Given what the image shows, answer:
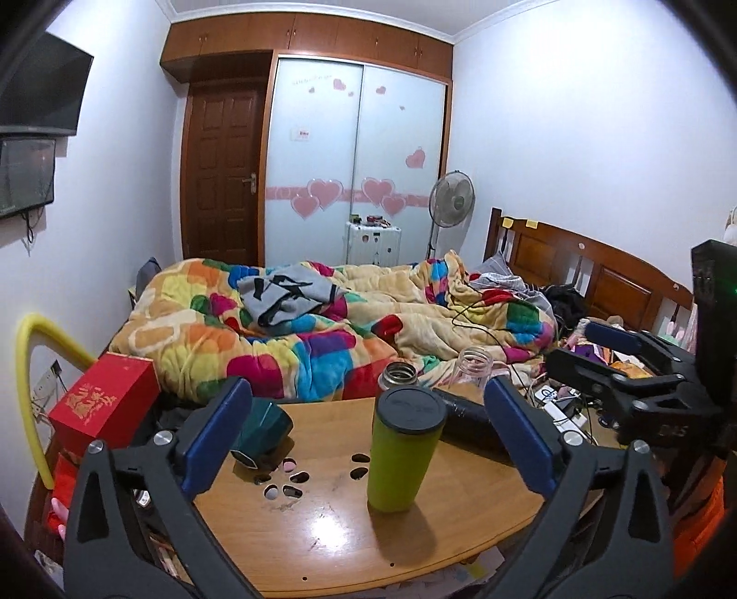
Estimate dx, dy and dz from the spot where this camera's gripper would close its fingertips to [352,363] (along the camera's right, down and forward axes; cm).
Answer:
(-4.2, 13.0, 56.2)

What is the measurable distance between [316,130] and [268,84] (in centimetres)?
56.6

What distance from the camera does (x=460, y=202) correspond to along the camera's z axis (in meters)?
1.919

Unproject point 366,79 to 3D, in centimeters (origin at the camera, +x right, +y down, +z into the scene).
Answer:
(-1.7, -180.7, 184.3)

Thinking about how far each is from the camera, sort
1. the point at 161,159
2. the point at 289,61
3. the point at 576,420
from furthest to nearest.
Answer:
the point at 161,159, the point at 289,61, the point at 576,420

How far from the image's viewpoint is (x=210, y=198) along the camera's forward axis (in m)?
2.416

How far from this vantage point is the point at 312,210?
221.2 centimetres

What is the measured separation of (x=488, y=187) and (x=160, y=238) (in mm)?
2825

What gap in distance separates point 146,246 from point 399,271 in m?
2.040

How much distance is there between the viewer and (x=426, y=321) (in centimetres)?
84.5

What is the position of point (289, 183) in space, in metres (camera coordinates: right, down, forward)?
(-0.631, -0.914, 2.073)

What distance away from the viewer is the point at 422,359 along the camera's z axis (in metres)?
0.801

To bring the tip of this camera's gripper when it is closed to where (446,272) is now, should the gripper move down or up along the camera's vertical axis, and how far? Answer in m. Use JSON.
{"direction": "up", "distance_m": 0.142}

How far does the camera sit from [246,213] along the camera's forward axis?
258.9 centimetres

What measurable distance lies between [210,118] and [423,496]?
3172 mm

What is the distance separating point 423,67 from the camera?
188.1 centimetres

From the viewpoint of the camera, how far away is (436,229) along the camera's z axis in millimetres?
2348

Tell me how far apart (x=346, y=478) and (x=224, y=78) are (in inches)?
126.32

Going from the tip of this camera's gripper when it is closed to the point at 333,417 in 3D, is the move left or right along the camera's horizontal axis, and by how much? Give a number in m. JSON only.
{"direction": "left", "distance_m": 0.061}

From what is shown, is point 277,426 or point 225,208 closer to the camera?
point 277,426

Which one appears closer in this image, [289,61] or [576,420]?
[576,420]

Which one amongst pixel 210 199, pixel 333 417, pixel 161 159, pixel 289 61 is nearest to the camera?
pixel 333 417

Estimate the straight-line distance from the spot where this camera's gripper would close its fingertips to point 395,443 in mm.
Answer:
128

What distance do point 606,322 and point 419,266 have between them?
94.7 centimetres

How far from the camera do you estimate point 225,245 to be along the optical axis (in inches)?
104.17

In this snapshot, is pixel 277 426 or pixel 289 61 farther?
pixel 289 61

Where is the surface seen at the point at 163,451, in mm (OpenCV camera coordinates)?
(-65, 48, 62)
